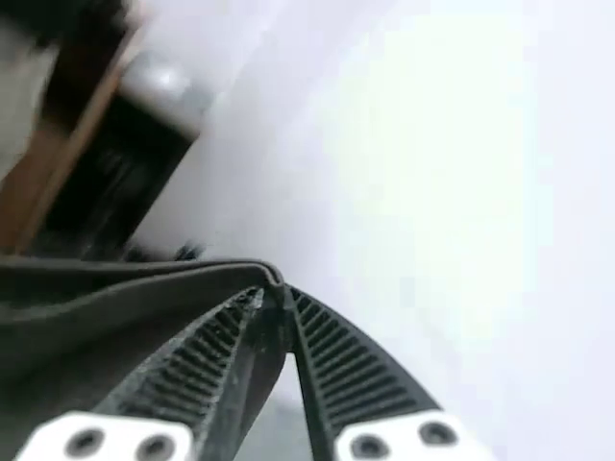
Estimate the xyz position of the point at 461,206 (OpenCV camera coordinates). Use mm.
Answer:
(252, -30, 690)

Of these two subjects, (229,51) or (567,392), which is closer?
(567,392)

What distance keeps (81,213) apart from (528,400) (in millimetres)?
1362

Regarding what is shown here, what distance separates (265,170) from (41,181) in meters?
0.52

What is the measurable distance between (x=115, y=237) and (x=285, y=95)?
77.2 cm

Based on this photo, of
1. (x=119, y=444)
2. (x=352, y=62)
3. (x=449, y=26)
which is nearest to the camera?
(x=119, y=444)

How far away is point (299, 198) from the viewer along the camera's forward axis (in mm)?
1026

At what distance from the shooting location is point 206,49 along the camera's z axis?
56.91 inches

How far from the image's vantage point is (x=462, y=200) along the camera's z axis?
2.276 feet

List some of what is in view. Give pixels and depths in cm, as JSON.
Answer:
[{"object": "pale wall", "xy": [462, 144], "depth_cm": 73.0}]

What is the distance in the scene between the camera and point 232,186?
1283 millimetres

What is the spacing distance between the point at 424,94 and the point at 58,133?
2.671 feet

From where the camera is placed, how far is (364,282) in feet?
2.59

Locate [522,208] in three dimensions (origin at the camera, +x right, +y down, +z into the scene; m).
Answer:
(0.310, -0.023, 0.617)

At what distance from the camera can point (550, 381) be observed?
0.52 metres

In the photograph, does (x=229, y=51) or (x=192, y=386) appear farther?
(x=229, y=51)

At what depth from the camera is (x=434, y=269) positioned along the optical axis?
688 mm

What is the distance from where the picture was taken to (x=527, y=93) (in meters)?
0.68
